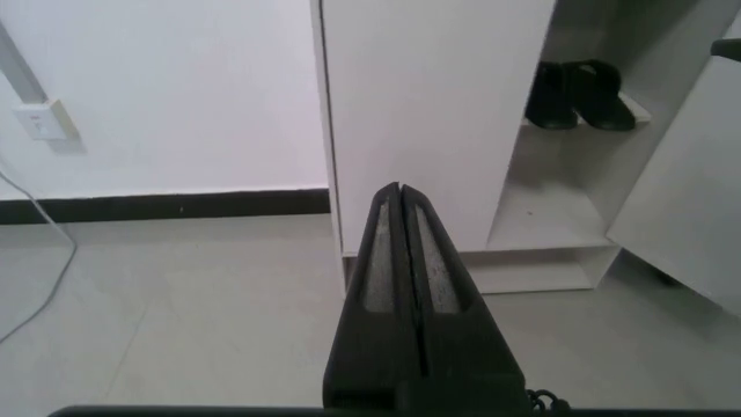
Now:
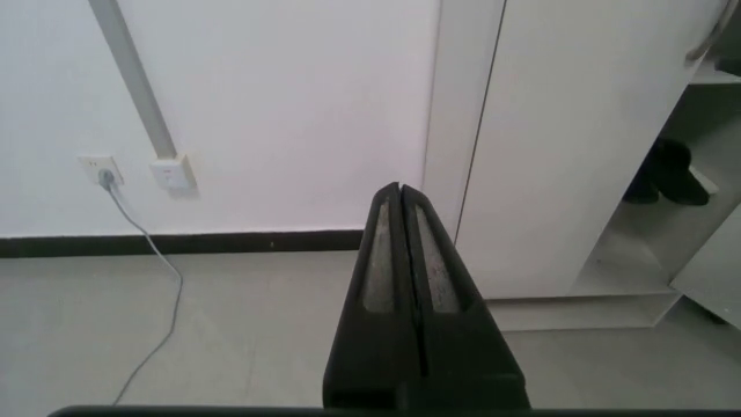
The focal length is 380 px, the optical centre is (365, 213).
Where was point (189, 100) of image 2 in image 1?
[45, 30]
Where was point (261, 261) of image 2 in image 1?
[165, 227]
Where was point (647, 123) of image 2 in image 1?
[532, 5]
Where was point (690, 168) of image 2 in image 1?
[620, 94]
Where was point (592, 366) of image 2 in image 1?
[523, 333]
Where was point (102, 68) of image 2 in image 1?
out of view
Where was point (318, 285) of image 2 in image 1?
[224, 251]
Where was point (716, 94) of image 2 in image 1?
[642, 3]
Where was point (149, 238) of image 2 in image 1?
[37, 203]
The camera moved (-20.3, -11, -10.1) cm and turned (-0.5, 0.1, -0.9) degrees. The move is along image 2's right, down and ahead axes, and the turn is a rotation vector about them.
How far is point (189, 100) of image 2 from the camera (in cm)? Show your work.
Same point in image 1: (45, 30)
Lens distortion: small
With the camera's turn undone = (45, 30) rotated by (0.5, -0.1, 0.9) degrees = (45, 21)
Parallax in x = 45 - 189 = -144 px
Pixels from centre = 45 - 365 = -320 px
Depth = (focal length * move right - pixels from centre * move ahead) / parallax = (380 * (-20.3) - (-320) * (-10.1)) / (-144) = (-7714 - 3232) / (-144) = -10946 / (-144) = 76.0 cm
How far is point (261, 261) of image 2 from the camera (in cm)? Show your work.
Same point in image 1: (165, 227)
Lens distortion: small
With the camera's turn undone = (165, 227) rotated by (0.5, -0.1, 0.9) degrees = (164, 221)
Parallax in x = 164 - 261 = -97 px
Pixels from centre = 164 - 365 = -201 px
Depth = (focal length * move right - pixels from centre * move ahead) / parallax = (380 * (-20.3) - (-201) * (-10.1)) / (-97) = (-7714 - 2030.1) / (-97) = -9744.1 / (-97) = 100.5 cm
